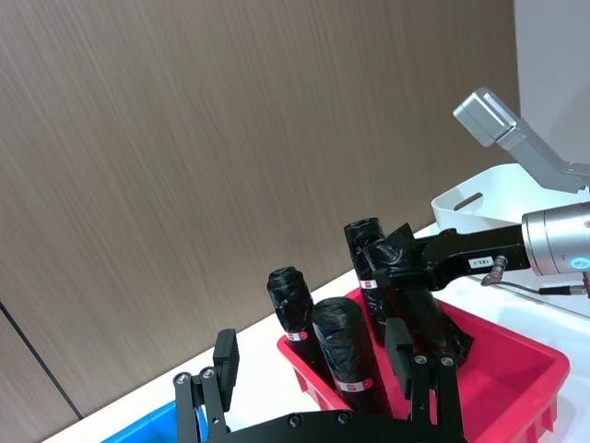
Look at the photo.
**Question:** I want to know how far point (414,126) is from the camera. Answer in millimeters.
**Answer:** roughly 686mm

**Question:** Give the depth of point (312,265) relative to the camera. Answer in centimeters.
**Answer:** roughly 64.3cm

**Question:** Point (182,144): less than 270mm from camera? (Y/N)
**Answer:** N

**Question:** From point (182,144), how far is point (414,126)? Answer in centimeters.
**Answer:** roughly 42.9cm

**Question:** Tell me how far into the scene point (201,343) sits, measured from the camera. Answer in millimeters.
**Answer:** roughly 570mm

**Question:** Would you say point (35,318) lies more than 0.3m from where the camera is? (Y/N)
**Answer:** Y

